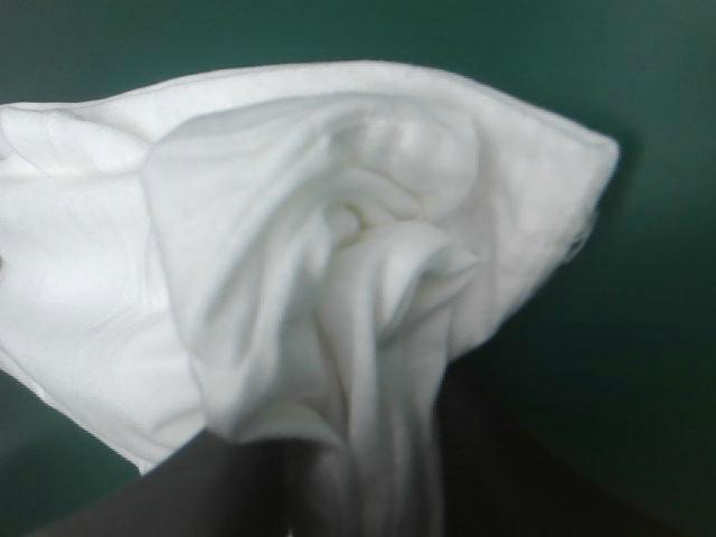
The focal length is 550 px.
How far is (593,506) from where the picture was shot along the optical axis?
2.60 inches

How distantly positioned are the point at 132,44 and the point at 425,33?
9.8cm

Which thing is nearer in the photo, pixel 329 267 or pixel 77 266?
pixel 329 267

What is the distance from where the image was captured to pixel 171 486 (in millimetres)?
69

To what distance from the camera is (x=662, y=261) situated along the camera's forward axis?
87 millimetres

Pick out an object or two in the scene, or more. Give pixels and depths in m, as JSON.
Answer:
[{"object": "T-shirt", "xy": [281, 224], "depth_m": 0.093}]

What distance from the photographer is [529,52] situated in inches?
3.61

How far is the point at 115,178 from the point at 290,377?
0.254 feet

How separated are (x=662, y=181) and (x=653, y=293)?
0.059 ft

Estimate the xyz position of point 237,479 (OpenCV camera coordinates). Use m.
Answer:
(-0.015, 0.030, 0.071)

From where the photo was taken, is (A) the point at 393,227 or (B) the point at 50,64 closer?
(A) the point at 393,227

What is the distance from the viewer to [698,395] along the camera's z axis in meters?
0.09

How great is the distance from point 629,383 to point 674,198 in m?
0.03

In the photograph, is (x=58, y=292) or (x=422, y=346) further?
(x=58, y=292)

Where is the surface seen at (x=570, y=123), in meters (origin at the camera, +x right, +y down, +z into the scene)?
(0.034, -0.019, 0.088)

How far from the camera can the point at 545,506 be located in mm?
66

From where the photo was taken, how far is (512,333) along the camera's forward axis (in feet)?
0.35

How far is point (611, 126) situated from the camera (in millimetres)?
87
